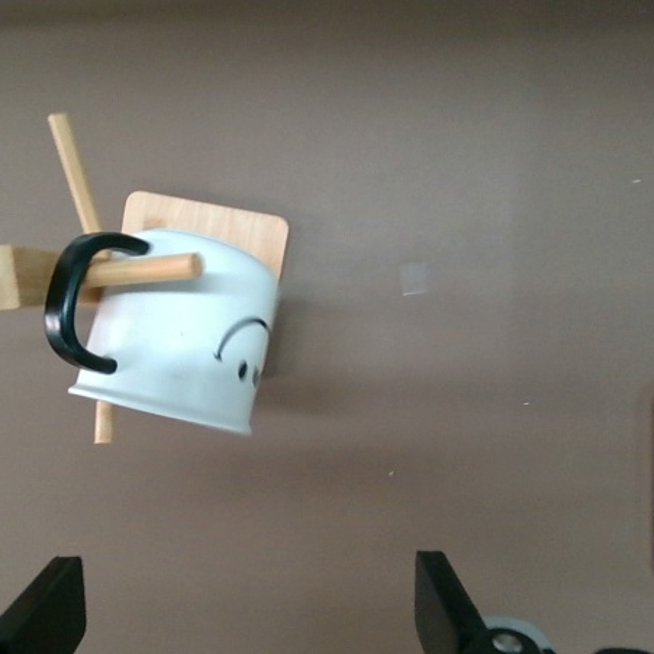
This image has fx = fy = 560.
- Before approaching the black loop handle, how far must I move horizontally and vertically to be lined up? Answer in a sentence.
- Getting the TCP in line with the black loop handle takes 76 mm to the left and 93 mm up.
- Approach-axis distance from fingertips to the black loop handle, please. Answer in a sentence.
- The forward offset of the black loop handle from the gripper's fingertips along the tool axis is 69 mm.
